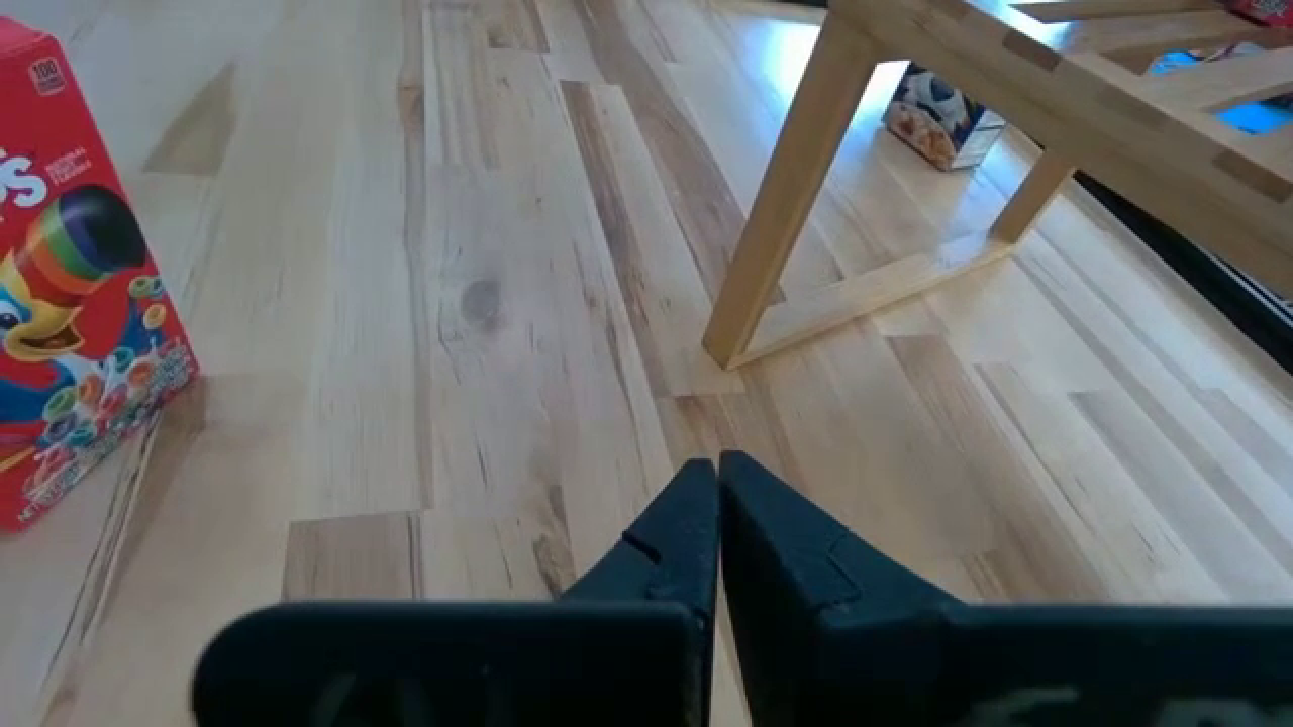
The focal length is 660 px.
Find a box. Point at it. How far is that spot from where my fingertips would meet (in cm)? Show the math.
Where the fingertips would meet: at (723, 475), depth ≈ 10.9 cm
Box: at (944, 124), depth ≈ 47.4 cm
Forward = object depth − fingertip depth = 47.4 − 10.9 = 36.5 cm
Right of the fingertips ≈ 19.7 cm
Down from the fingertips ≈ -19.4 cm
Distance = √(forward² + right² + down²) = √(36.5² + 19.7² + (-19.4)²) = 45.8 cm
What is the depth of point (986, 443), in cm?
30.4
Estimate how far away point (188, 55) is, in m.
0.37
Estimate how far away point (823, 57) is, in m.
0.20
